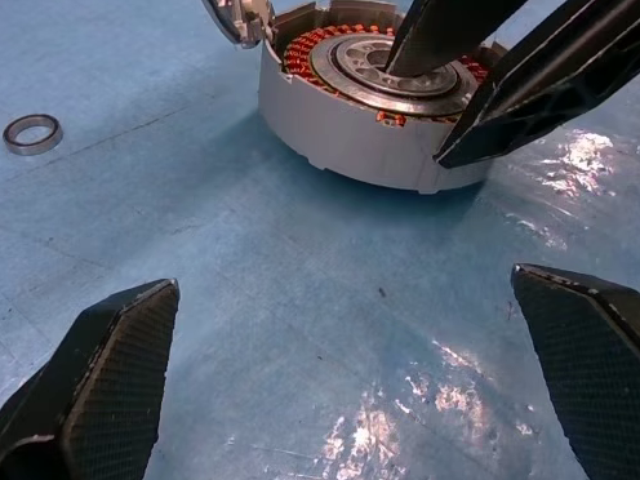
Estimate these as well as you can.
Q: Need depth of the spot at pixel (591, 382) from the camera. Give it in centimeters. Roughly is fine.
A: About 8 cm.
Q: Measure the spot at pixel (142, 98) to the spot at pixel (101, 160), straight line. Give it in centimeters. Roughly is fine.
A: About 4 cm.
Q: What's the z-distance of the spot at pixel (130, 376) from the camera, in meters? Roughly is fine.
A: About 0.08 m.
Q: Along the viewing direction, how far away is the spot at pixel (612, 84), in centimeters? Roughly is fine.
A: About 11 cm.
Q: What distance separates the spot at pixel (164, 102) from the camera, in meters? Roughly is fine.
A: About 0.20 m.
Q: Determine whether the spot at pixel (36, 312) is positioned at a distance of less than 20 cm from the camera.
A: Yes.
